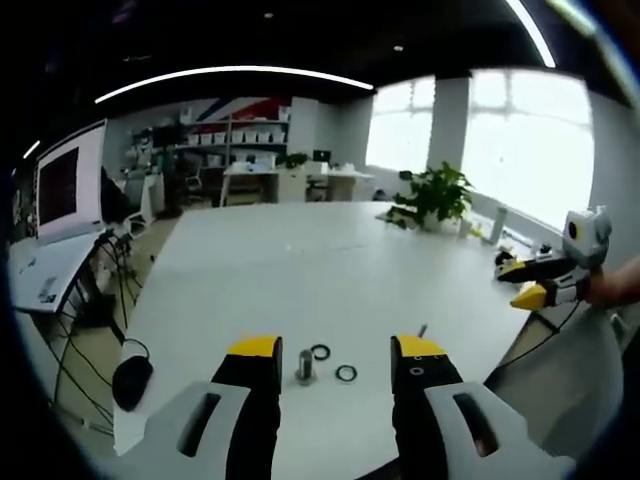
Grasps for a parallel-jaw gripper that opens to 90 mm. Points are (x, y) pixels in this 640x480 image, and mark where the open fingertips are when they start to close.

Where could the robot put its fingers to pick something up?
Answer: [[292, 364], [319, 368]]

